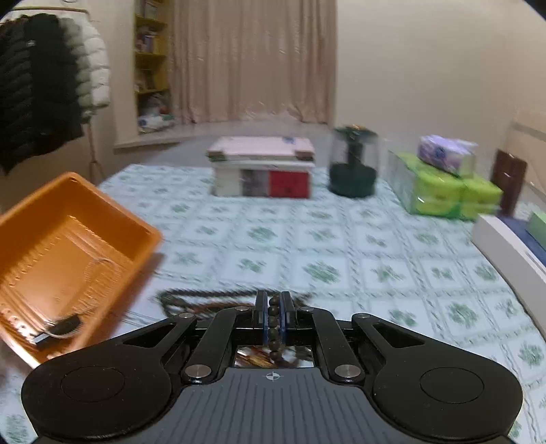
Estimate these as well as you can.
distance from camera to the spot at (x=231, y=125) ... 1734 mm
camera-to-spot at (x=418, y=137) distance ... 1224 mm
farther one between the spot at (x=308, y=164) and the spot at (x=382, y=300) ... the spot at (x=308, y=164)
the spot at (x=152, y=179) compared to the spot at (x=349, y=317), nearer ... the spot at (x=349, y=317)
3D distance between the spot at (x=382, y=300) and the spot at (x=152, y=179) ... 686 mm
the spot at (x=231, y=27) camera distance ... 1596 mm
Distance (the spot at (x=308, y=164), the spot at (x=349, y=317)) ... 354 mm
